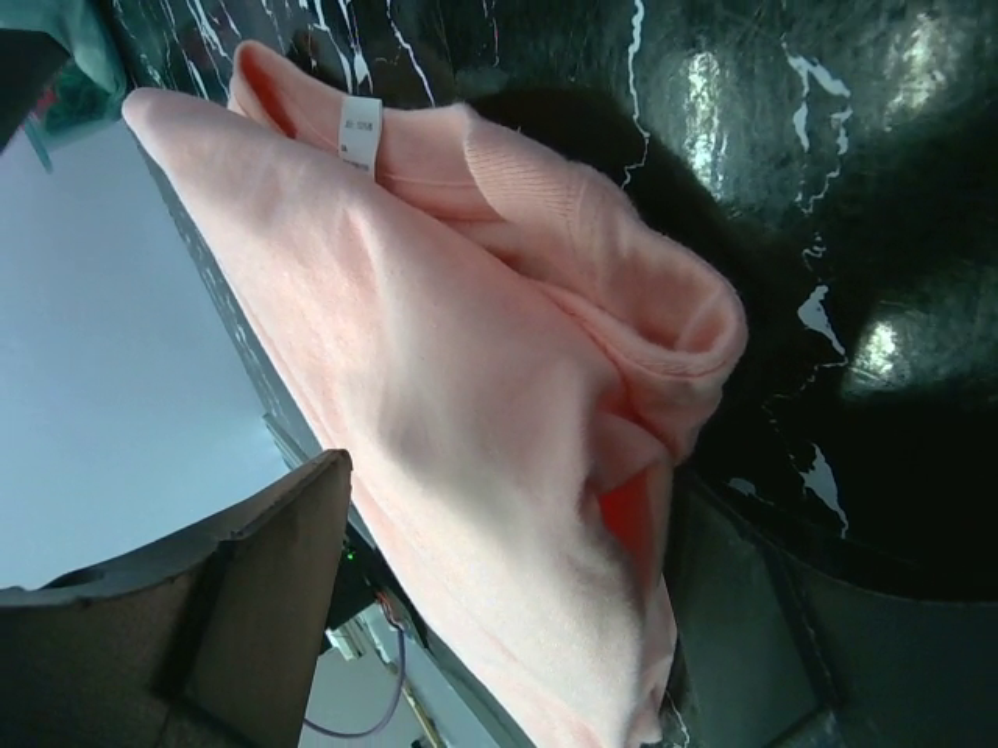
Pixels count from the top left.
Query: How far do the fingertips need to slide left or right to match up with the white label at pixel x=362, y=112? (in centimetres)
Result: left: 3.7 cm
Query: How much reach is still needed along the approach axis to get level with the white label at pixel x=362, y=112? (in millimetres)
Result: roughly 82 mm
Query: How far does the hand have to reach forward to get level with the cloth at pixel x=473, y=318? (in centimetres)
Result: roughly 0.6 cm
